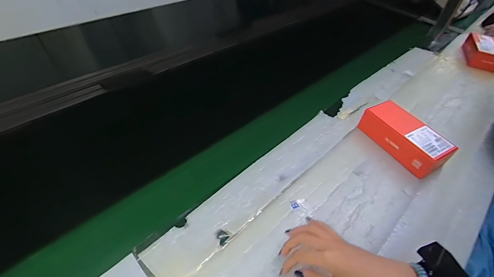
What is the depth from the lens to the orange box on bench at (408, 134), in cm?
66.7
